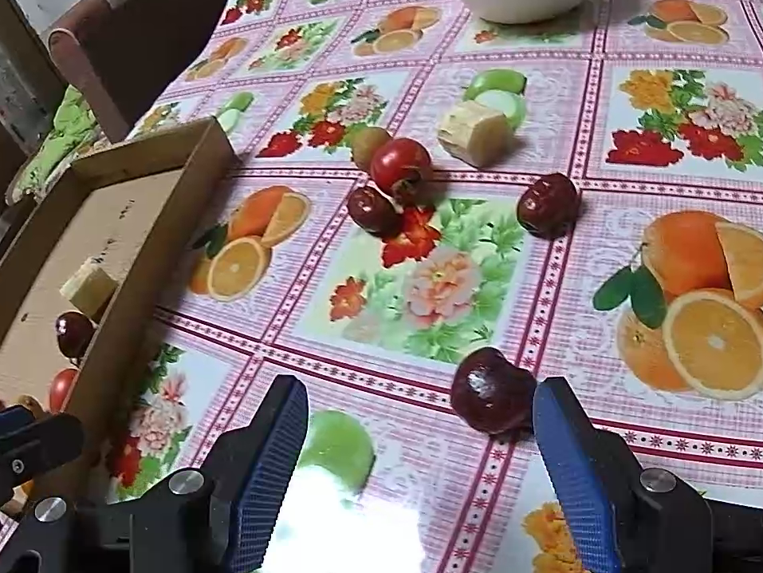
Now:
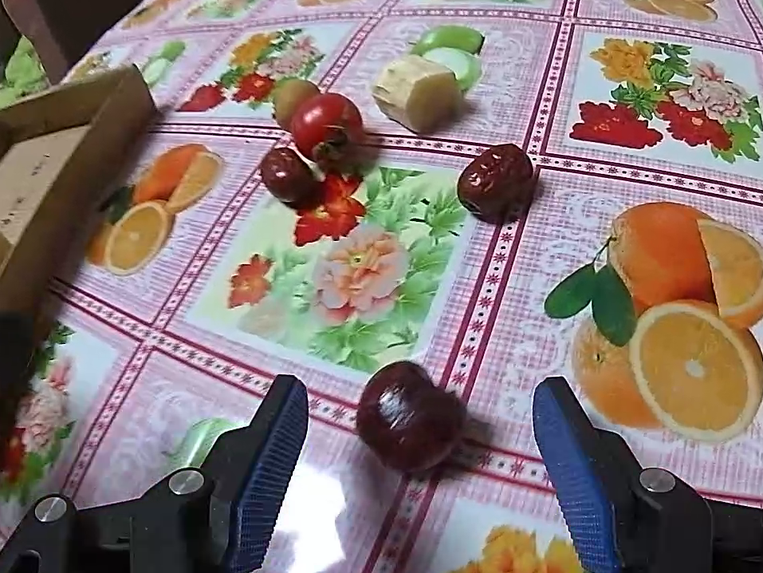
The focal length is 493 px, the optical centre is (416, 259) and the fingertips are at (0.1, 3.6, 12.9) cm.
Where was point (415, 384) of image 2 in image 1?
[496, 364]
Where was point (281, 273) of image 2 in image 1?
[374, 290]
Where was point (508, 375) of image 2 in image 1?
[567, 357]
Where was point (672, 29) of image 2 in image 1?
[689, 55]
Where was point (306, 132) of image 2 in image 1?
[385, 173]
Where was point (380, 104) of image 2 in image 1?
[444, 145]
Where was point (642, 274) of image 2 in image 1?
[670, 271]
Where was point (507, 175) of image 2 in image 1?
[556, 199]
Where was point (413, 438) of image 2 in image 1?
[497, 405]
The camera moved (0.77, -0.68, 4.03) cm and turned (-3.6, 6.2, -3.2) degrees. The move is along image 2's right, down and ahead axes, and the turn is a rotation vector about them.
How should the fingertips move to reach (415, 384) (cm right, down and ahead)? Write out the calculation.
Same point in image 1: (496, 364)
Lens distortion: small
Corrected for the turn = (496, 364) rotated by (3.6, -6.2, 3.2) degrees = (436, 334)
Parallax in y = 334 - 384 = -50 px
Pixels from centre = 334 - 259 = 75 px
Depth = (focal length * move down - pixels from centre * move ahead) / parallax = (493 * (-0.68) - 75 * 4.03) / (-50) = (-335.24 - 302.25) / (-50) = -637.49 / (-50) = 12.7 cm
Right of the camera = (x - centre x) * depth / focal length = (415 - 416) * 12.7 / 493 = 0.0 cm
Down from the camera = (y - centre y) * depth / focal length = (384 - 259) * 12.7 / 493 = 3.2 cm
From the fingertips = (right, down, depth) - fingertips = (0.0, 3.2, 12.7) - (0.1, 3.6, 12.9) = (-0.1, -0.4, -0.2) cm
Between the fingers? yes
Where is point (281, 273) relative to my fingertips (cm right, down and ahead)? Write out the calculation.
Same point in image 1: (374, 290)
Lens distortion: too large to triangulate
Depth: about 18.6 cm
Right of the camera: about -5.3 cm
Down from the camera: about 0.5 cm
From the fingertips = (right, down, depth) - fingertips = (-5.3, 0.5, 18.6) - (0.1, 3.6, 12.9) = (-5.4, -3.1, 5.7) cm
Between the fingers? no
